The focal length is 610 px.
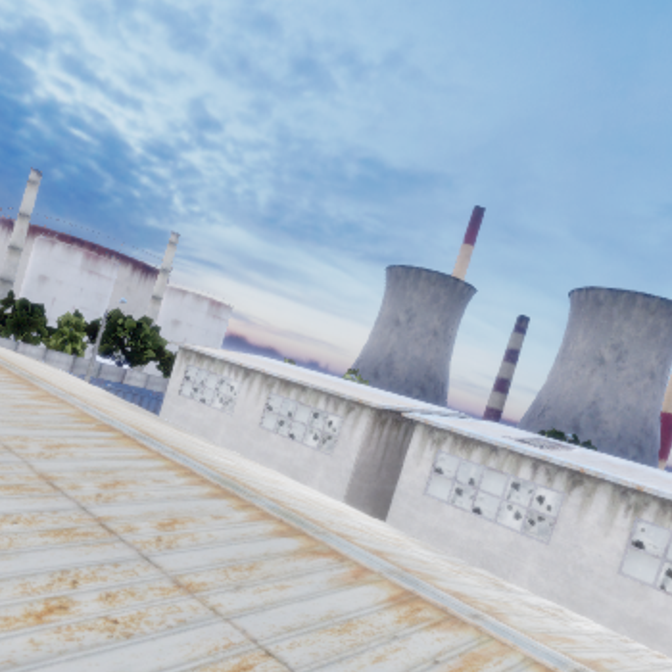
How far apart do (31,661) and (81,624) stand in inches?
30.3

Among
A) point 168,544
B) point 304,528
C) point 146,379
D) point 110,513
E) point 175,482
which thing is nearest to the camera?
point 168,544

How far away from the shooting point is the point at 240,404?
35.4 metres

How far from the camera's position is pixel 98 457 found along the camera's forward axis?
37.7 feet

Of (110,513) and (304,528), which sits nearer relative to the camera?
(110,513)

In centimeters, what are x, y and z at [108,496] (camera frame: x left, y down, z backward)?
(374, 266, -950)

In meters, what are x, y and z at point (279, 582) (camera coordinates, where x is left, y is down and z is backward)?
(0.77, 3.32, -7.83)

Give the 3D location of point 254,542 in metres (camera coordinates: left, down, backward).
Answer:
(1.27, 3.21, -9.05)

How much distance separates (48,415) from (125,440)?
2.26 meters

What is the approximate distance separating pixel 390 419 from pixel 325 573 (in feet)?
75.2

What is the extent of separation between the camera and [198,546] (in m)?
8.37

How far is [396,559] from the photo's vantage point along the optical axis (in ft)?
34.7

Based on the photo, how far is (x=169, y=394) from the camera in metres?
39.8

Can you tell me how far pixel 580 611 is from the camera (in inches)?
872

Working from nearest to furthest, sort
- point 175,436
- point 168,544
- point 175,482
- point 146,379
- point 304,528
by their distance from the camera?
point 168,544 → point 304,528 → point 175,482 → point 175,436 → point 146,379

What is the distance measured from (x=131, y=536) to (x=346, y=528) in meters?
5.12

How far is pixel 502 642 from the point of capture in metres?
7.72

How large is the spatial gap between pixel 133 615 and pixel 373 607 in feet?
10.5

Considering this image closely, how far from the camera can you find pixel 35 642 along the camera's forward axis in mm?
5202

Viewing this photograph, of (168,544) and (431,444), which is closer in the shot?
(168,544)

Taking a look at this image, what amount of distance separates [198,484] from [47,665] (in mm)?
6385

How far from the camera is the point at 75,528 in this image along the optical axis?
26.0ft

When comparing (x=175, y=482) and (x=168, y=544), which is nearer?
(x=168, y=544)
